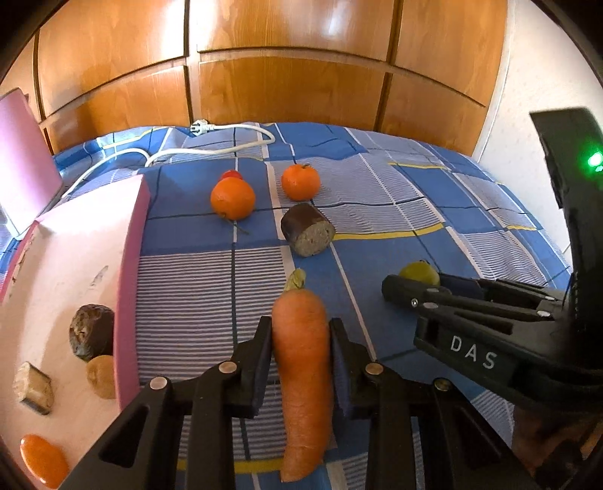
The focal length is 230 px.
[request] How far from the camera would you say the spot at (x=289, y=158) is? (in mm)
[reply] Around 277 millimetres.
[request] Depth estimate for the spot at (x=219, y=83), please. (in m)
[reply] Around 0.298 metres.
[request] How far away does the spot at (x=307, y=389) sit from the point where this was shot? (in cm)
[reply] Around 8.9 centimetres.
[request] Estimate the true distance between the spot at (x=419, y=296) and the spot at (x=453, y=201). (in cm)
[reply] Around 23.4 centimetres.
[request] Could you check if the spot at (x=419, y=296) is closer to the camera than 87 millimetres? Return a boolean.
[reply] False
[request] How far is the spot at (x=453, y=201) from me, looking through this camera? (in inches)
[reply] Around 10.3 inches.
